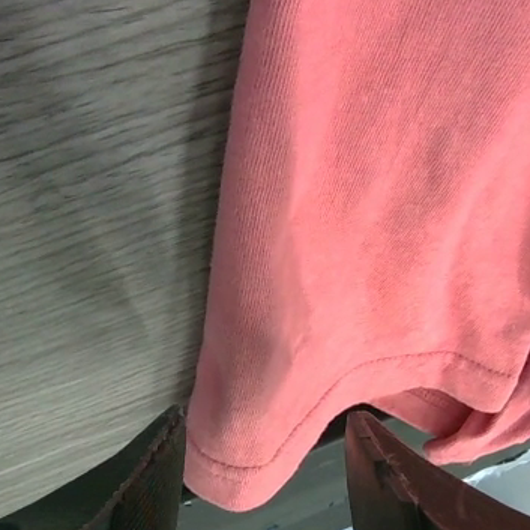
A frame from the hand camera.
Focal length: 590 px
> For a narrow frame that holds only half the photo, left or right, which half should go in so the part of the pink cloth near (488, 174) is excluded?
Left
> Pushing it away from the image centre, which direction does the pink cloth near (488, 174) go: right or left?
Right
